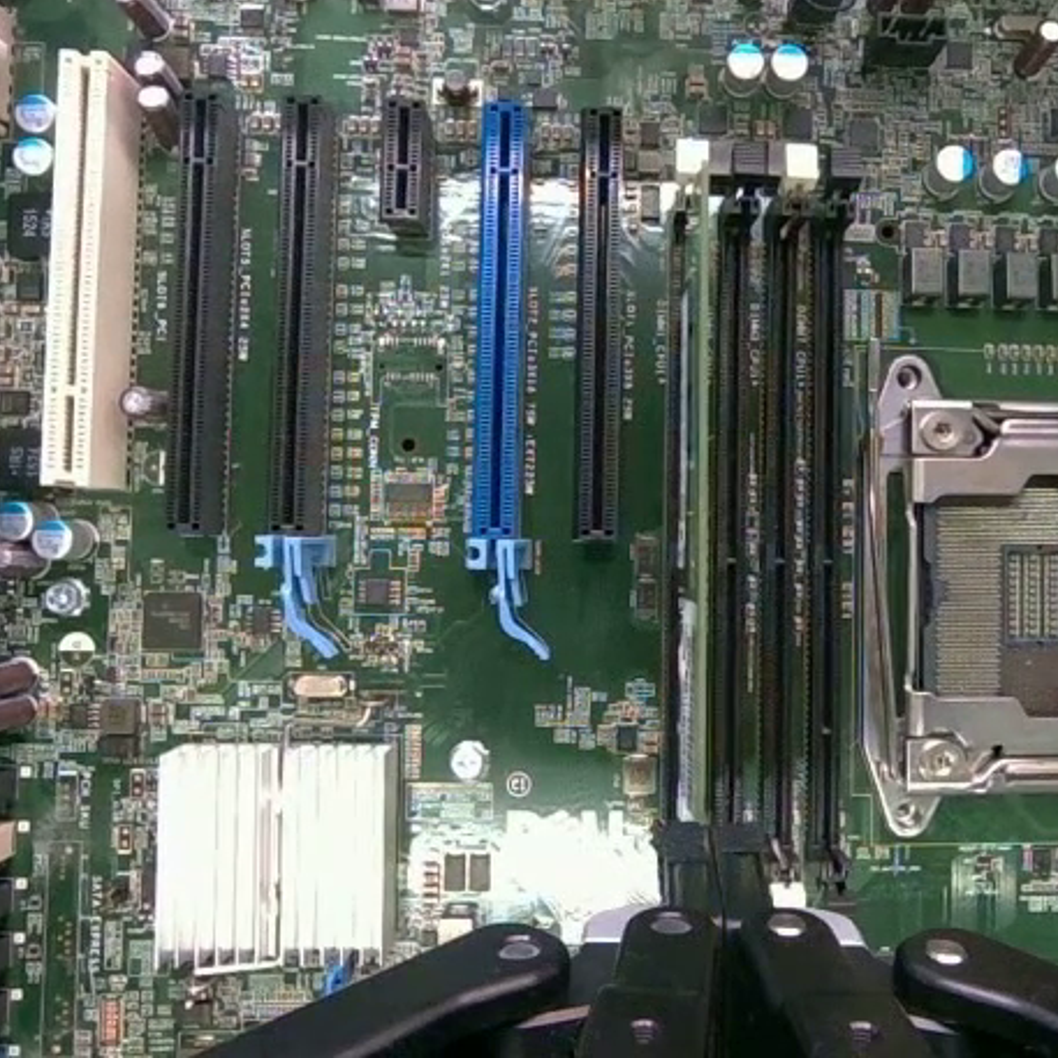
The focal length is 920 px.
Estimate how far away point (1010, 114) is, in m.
0.206
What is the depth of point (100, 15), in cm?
19.4
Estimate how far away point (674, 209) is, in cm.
19.1
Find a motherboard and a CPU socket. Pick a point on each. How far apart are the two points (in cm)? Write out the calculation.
Motherboard: pixel (552, 410), depth: about 19.6 cm
CPU socket: pixel (1040, 612), depth: about 19.9 cm
Gap in the image plane: about 11.5 cm
Depth gap = 19.9 - 19.6 = 0.3 cm
Total distance = sqrt(gap in the image plane^2 + depth gap^2) = sqrt(11.5^2 + 0.3^2) = 11.5 cm
